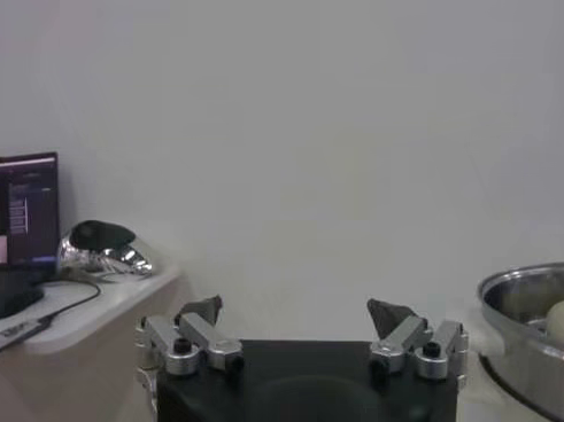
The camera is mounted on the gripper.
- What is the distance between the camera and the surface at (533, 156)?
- 0.650 m
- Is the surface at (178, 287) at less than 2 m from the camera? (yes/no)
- Yes
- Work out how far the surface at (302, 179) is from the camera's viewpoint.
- 0.727 m
